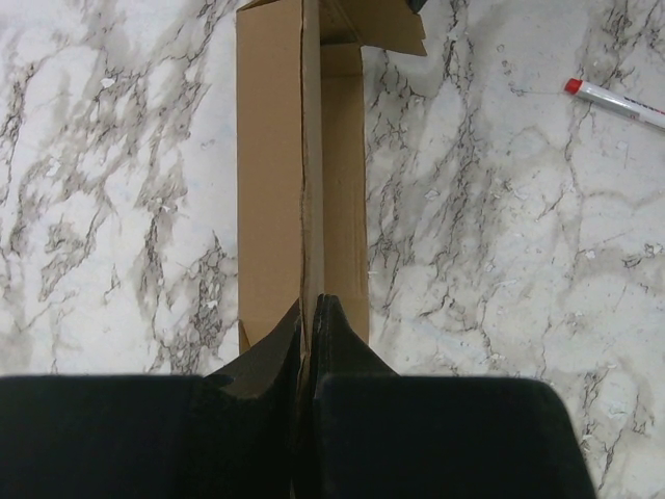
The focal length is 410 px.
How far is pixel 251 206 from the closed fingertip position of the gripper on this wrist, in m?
0.102

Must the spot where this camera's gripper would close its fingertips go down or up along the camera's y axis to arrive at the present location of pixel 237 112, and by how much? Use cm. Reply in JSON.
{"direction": "up", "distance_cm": 9.9}

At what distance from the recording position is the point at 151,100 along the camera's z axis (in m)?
0.332

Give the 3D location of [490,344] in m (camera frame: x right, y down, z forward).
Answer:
(0.115, 0.067, 0.303)

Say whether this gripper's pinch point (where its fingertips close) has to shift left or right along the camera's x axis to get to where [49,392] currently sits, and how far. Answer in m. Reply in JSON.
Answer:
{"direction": "left", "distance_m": 0.016}

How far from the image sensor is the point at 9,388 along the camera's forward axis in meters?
0.033

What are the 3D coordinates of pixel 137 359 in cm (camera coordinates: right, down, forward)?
(-16.3, 8.5, 33.2)

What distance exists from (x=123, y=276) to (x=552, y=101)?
36.2 cm

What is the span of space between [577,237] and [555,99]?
104mm

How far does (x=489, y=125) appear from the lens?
0.304m

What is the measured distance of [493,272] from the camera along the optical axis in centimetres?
30.3

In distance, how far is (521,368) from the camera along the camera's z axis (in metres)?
0.301

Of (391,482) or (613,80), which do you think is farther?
(613,80)

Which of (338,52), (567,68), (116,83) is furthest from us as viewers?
(116,83)

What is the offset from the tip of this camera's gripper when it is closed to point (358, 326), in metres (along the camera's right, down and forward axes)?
(0.024, 0.036, 0.160)

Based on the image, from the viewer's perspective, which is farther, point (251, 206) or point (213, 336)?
point (213, 336)

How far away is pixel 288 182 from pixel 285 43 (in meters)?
0.076

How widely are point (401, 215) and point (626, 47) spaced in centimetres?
20.3

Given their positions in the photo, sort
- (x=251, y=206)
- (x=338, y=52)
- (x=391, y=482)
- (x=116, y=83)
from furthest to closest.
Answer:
1. (x=116, y=83)
2. (x=338, y=52)
3. (x=251, y=206)
4. (x=391, y=482)

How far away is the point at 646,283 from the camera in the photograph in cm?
29.2

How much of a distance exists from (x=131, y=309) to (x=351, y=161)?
0.706 feet

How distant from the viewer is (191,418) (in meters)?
0.032

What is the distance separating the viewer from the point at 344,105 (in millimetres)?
306

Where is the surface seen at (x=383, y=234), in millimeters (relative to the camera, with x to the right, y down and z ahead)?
(36, -16, 312)

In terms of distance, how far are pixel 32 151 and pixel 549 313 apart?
17.27 inches

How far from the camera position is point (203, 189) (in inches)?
12.87

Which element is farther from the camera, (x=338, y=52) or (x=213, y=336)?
(x=213, y=336)
